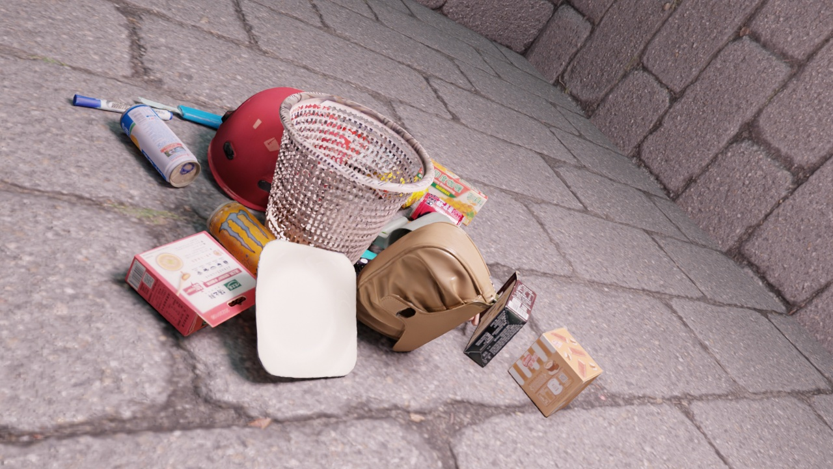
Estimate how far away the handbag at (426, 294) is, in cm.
81.3
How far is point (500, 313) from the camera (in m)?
0.936
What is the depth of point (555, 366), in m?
0.913
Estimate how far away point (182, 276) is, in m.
0.692
